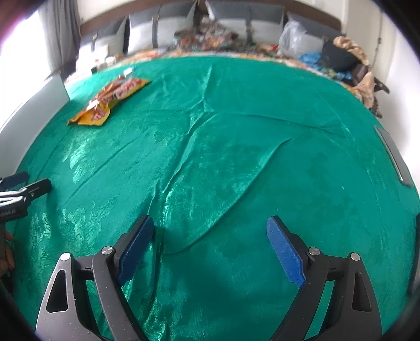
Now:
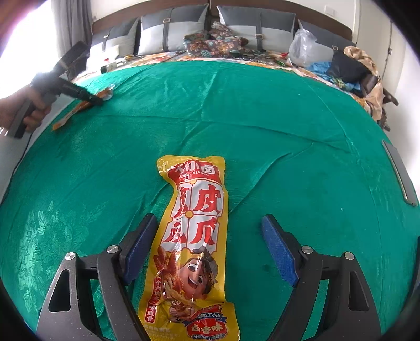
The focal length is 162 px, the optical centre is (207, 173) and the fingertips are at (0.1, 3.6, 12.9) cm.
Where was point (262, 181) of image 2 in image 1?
[269, 164]
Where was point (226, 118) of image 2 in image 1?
[228, 108]
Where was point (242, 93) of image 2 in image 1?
[238, 84]
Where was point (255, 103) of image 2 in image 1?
[252, 94]
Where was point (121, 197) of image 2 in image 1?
[133, 188]
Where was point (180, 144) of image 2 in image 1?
[187, 134]
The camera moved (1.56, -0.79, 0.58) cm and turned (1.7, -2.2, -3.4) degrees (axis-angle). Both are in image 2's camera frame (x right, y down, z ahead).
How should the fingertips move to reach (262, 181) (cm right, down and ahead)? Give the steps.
In image 1: (269, 164)
Lens distortion: too large to triangulate
Depth by eye ≈ 14.0 cm
Right of the camera ≈ 4.9 cm
Down from the camera ≈ 0.8 cm
From the fingertips = (right, down, depth) − fingertips = (4.9, 0.8, 14.0) − (0.1, 3.6, 12.9) = (4.8, -2.8, 1.1) cm
Between the fingers? no
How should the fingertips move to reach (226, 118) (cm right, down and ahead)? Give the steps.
In image 1: (228, 108)
Lens distortion: small
Without the rotation = (228, 108) rotated by (-1.7, 2.2, 3.4) degrees = (238, 115)
Disparity in x = 238 − 226 = 12 px
Pixels from centre = 238 − 207 = 31 px
Depth = (focal length × move right − pixels from centre × move ahead) / disparity = (162 × 1.56 − 31 × 0.58) / 12 = (252.72 − 17.98) / 12 = 234.74 / 12 = 19.6 cm
Right of the camera ≈ 2.4 cm
Down from the camera ≈ -7.0 cm
From the fingertips = (right, down, depth) − fingertips = (2.4, -7.0, 19.6) − (0.1, 3.6, 12.9) = (2.3, -10.6, 6.7) cm
Between the fingers? no
